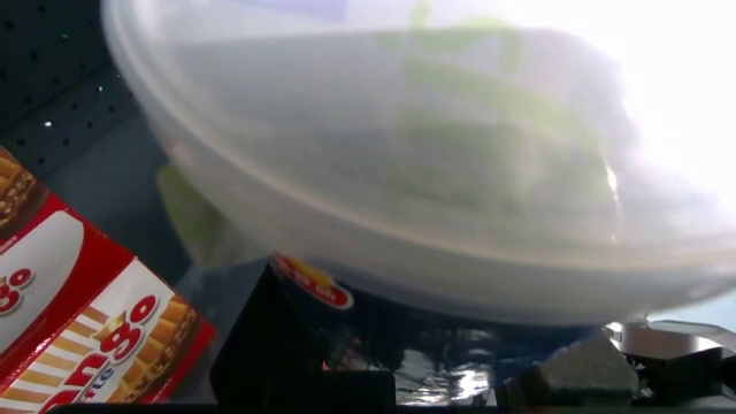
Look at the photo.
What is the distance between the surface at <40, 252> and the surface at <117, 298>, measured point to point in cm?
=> around 3.6 centimeters
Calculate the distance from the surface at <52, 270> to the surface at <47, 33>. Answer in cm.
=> around 22.9 centimeters
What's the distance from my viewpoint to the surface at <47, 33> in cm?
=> around 27.9 centimeters
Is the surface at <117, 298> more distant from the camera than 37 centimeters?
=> no
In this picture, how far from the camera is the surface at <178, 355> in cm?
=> around 23.5 centimeters
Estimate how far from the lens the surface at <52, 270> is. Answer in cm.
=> around 15.4 centimeters
